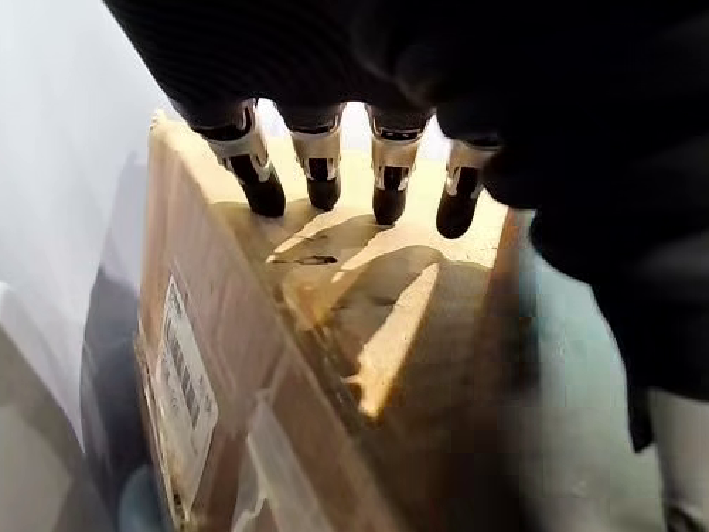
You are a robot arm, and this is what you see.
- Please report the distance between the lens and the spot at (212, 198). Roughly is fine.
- I'd estimate 17 centimeters.
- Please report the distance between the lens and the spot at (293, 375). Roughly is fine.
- I'd estimate 11 centimeters.
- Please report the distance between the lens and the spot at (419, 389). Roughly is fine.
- I'd estimate 11 centimeters.
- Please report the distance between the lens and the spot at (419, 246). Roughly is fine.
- I'd estimate 17 centimeters.
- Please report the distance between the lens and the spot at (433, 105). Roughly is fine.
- I'd estimate 7 centimeters.
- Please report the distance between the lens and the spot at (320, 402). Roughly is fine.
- I'd estimate 10 centimeters.
